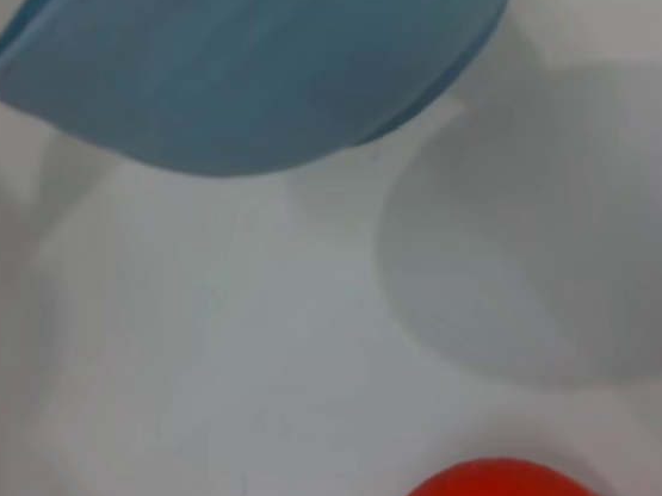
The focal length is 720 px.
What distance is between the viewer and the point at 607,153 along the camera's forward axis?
27.4 centimetres

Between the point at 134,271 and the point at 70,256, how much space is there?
4.3 centimetres

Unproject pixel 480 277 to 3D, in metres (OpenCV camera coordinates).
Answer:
(0.055, 0.011, 0.265)

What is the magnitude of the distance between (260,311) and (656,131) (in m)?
0.17

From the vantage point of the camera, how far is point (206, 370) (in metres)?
0.29

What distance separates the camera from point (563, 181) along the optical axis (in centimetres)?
27.4

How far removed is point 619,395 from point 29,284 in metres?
0.27

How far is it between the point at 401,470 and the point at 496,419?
0.04 m

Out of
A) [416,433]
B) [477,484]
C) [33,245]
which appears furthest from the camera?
[33,245]

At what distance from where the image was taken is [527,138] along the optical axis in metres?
0.29

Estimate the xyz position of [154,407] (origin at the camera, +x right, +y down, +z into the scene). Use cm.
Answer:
(-7.0, 6.3, 28.8)

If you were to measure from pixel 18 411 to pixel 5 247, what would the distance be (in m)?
0.10

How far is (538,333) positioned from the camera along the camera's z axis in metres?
0.24

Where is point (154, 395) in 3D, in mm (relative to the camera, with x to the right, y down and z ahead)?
(-71, 59, 291)

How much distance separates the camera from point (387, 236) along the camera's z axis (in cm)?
29.1

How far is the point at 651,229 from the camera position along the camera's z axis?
250 mm

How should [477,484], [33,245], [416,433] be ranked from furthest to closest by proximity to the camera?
[33,245], [416,433], [477,484]

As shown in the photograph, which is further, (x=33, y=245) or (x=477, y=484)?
(x=33, y=245)

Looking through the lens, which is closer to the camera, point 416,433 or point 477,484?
point 477,484

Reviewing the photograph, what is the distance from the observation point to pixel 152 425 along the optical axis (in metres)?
0.28

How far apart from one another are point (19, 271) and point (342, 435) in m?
0.20

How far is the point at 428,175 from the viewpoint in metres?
0.30
